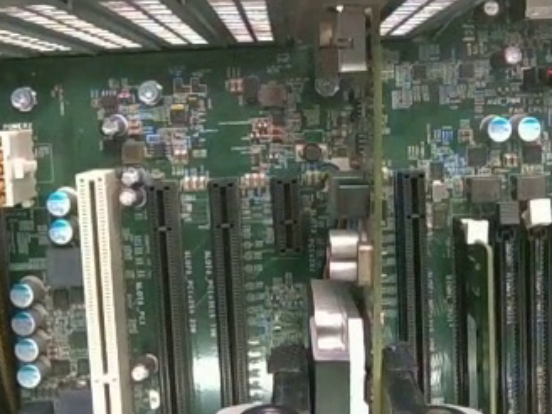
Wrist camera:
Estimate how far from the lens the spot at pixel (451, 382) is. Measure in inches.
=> 9.0
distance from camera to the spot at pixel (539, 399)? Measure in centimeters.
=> 22.8
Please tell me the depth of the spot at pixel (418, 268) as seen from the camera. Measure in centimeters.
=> 22.1
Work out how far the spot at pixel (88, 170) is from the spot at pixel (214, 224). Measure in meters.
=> 0.046
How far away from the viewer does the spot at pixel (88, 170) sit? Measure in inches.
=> 8.8
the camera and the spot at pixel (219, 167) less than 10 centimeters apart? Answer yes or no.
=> no
